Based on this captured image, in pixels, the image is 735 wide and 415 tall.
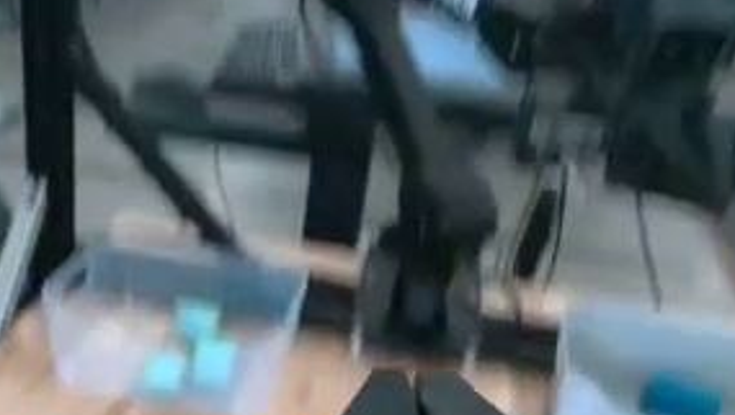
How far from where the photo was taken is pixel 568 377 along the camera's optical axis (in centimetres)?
65.6

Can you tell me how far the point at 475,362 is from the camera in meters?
0.787

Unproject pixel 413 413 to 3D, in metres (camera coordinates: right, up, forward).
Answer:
(0.005, -0.023, 0.093)

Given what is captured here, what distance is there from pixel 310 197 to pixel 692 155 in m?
0.790

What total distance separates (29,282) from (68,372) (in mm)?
141

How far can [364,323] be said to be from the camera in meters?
0.782

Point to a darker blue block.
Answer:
(676, 405)

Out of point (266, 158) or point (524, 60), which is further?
point (266, 158)

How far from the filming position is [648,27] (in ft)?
1.720

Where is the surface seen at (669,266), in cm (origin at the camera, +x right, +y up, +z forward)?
(111.4, -22.6, 316.5)

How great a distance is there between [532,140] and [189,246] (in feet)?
1.228

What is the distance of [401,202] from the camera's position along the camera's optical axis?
0.775m

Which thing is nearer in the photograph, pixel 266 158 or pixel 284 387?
pixel 284 387

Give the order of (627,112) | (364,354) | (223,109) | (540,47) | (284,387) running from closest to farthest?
1. (627,112)
2. (540,47)
3. (284,387)
4. (364,354)
5. (223,109)

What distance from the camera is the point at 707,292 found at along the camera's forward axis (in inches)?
118.06

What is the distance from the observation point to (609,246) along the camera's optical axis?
3.254 m

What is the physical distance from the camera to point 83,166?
795 mm

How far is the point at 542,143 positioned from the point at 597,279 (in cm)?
254.2
